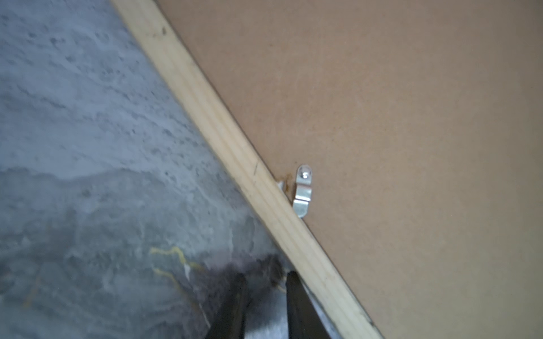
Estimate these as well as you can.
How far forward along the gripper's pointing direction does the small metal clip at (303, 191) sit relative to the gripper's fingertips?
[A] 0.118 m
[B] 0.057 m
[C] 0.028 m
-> [C] 0.028 m
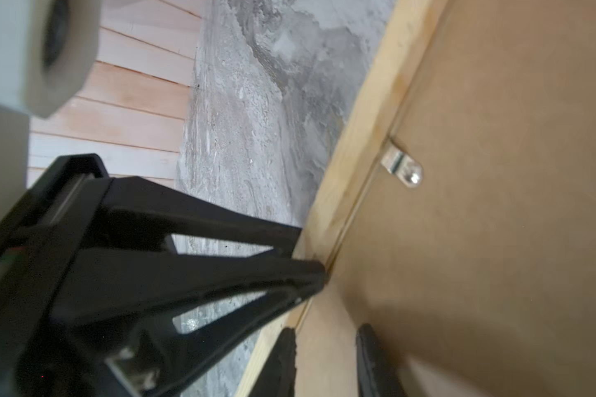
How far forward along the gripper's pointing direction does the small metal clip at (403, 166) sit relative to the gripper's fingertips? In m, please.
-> 0.020 m.
